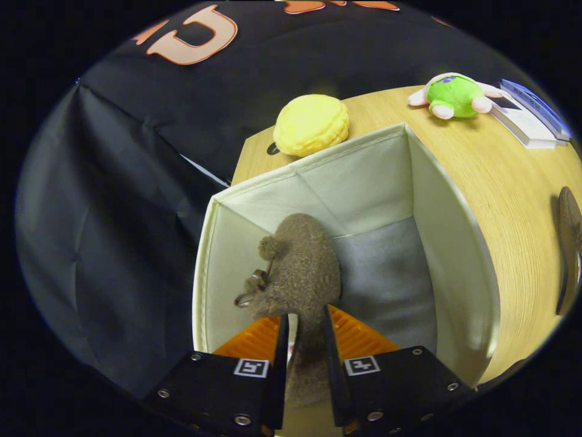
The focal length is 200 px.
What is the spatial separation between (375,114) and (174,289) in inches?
35.71

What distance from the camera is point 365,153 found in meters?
0.144

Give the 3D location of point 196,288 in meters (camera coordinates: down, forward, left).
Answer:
(0.065, 0.142, 0.079)

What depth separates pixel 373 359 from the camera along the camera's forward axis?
5.5cm

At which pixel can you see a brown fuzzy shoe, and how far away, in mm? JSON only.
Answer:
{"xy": [297, 267], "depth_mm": 155}

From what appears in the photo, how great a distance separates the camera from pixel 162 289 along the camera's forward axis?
585mm

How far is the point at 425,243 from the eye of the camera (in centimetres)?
19.0

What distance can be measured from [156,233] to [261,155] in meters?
0.507

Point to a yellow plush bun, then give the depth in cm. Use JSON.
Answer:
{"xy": [311, 124], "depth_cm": 32.2}

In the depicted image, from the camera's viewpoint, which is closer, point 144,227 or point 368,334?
point 368,334

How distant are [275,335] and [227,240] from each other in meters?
0.120

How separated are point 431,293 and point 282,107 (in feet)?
2.383

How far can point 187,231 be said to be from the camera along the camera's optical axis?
29.31 inches

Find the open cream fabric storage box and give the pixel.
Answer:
(455, 243)

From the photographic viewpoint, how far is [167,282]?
0.611 metres

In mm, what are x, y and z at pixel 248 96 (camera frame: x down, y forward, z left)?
(-487, 561, 157)

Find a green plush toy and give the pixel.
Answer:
(452, 96)

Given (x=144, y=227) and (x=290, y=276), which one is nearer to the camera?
(x=290, y=276)

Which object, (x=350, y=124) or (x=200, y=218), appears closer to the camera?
(x=350, y=124)

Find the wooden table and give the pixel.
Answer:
(516, 182)

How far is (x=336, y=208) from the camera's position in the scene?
212mm

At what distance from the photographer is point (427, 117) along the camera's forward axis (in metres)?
0.295
